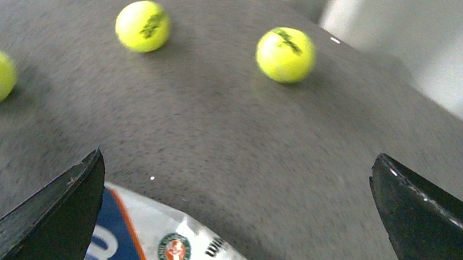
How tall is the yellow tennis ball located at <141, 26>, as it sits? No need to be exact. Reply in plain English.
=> The yellow tennis ball located at <141, 26> stands 6 centimetres high.
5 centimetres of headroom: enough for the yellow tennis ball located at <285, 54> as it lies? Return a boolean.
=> false
